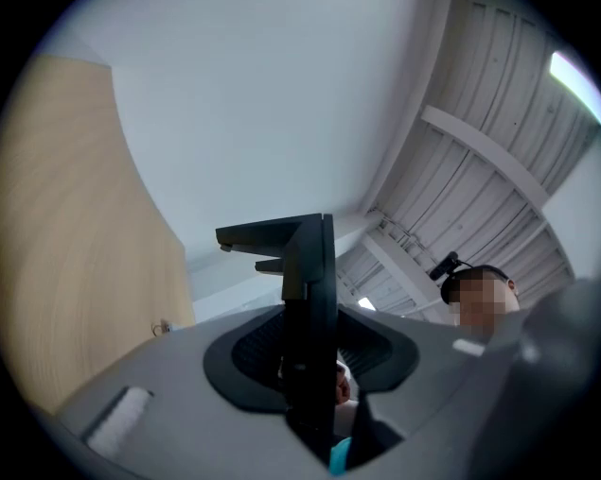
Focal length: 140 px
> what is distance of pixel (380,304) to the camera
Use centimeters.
245.0 cm
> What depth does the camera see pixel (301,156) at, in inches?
31.5 in
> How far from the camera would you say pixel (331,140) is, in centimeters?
80.5 cm
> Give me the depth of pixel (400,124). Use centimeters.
89.6 cm
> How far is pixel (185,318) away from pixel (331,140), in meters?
1.269 m
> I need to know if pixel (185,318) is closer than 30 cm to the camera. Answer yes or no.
No
